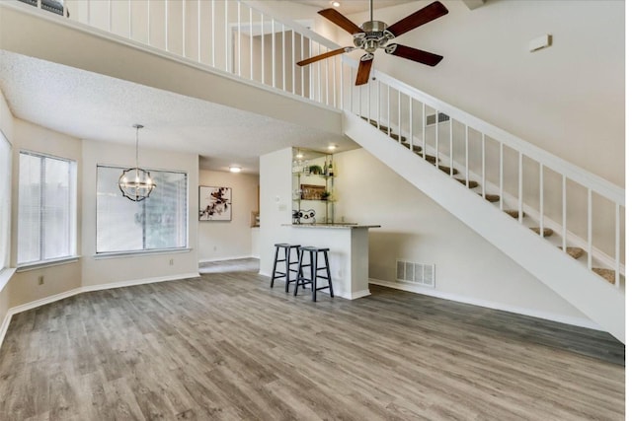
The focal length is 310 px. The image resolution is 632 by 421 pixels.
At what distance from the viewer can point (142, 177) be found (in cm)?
591

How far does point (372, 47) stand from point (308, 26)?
3.77m

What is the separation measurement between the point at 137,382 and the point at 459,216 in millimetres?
3294

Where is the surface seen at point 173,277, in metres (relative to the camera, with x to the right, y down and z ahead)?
(-2.77, 1.31, 6.04)

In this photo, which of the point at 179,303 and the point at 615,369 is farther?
the point at 179,303

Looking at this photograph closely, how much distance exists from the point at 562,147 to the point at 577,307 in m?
1.98

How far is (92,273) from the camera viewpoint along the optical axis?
17.0ft

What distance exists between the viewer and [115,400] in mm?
2119

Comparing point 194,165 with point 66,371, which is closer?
point 66,371

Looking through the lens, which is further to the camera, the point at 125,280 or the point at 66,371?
the point at 125,280

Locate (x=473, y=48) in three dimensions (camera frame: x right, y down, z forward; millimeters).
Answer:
(2214, -2277, 4367)

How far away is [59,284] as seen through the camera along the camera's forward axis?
4.68 m

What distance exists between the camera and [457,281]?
4.58 m

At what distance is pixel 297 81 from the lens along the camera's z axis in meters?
7.26

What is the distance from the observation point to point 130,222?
228 inches

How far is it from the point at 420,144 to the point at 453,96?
0.82 metres

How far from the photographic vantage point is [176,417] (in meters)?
1.94

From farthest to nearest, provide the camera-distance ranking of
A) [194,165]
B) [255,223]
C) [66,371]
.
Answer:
[255,223] → [194,165] → [66,371]

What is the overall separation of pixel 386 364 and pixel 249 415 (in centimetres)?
120

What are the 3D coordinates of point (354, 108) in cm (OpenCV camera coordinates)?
(70, -188, 574)

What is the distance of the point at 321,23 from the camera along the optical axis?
20.1 ft

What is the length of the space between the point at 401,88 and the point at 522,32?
165 cm

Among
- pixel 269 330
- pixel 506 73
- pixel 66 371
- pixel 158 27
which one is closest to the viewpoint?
pixel 66 371
